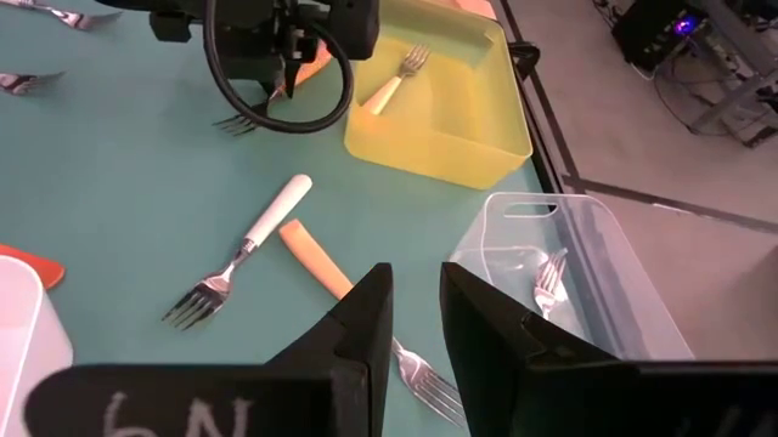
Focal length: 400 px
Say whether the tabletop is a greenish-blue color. Yes, the tabletop is a greenish-blue color.
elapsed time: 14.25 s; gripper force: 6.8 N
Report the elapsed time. The elapsed time is 14.25 s.
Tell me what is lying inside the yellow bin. A fork with a pale handle is lying in the yellow bin.
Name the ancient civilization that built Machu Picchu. The Inca
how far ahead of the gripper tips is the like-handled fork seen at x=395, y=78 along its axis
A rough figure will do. 0.41 m.
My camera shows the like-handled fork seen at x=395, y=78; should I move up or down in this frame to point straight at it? Up.
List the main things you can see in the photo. There are several forks, a yellow bin, a clear plastic bin, part of a white container, and black gripper parts over a teal table.
